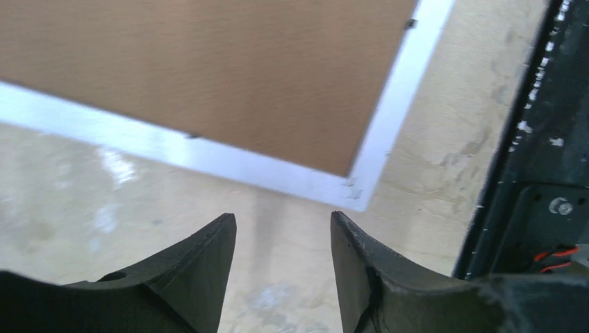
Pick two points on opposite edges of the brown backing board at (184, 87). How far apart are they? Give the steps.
Physical span ~ 19.1 cm
Opposite edges: (31, 87), (380, 87)
Span in pixels = 380 - 31 = 349 px
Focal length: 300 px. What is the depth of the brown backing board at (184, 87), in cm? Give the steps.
Distance = focal length * physical span / span in pixels = 300 * 19.1 / 349 = 16.4 cm
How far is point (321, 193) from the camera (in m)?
0.20
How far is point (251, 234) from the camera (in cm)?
20.1
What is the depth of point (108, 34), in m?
0.15
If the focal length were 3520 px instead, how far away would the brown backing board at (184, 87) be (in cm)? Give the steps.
Distance = focal length * physical span / span in pixels = 3520 * 19.1 / 349 = 192.6 cm
